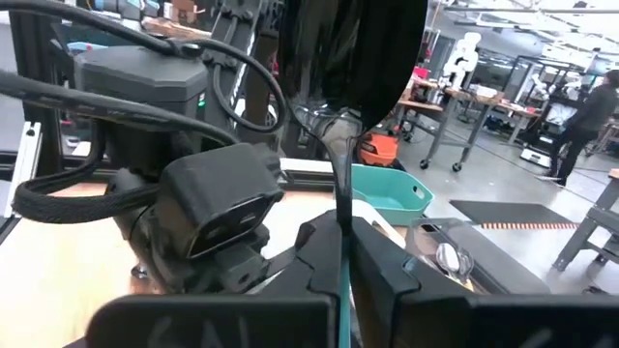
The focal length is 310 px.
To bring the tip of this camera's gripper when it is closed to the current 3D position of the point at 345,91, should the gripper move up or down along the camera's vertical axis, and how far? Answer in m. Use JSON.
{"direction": "up", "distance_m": 0.046}

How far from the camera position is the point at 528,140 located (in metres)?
4.934

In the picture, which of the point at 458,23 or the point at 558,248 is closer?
the point at 558,248

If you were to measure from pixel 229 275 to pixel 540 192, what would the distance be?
4.638 m

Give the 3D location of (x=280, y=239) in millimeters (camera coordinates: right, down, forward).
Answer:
(-45, 94, 455)

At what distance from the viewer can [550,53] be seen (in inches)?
183.66

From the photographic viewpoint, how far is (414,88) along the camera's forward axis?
11.553 ft

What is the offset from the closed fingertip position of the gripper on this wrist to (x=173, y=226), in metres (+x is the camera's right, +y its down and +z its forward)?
(-0.081, 0.008, 0.049)

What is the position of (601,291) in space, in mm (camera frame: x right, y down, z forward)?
(2094, 843, 2240)

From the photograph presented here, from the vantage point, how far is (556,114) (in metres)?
4.666

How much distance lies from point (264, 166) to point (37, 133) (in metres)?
0.525

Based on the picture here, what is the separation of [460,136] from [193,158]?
15.721ft

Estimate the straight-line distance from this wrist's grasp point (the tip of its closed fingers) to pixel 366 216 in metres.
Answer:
0.453

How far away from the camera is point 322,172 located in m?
0.821

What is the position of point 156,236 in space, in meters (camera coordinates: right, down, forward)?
(-0.085, 0.034, 0.170)

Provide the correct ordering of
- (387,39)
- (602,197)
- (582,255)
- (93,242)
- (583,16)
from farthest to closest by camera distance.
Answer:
(583,16) → (582,255) → (602,197) → (93,242) → (387,39)

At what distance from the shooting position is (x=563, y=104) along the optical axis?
4599mm

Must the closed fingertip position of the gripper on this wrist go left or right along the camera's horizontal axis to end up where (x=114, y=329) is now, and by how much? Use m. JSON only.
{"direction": "left", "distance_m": 0.033}

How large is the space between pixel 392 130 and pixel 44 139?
3.347 m

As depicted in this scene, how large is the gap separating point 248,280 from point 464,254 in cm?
51.8

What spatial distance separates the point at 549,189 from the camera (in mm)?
4006

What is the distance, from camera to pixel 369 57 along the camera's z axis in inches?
3.79

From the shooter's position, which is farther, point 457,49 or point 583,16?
point 583,16

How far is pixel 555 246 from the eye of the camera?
2.735m

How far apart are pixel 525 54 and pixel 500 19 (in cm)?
68.1

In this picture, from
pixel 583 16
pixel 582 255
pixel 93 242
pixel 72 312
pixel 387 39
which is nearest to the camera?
pixel 387 39
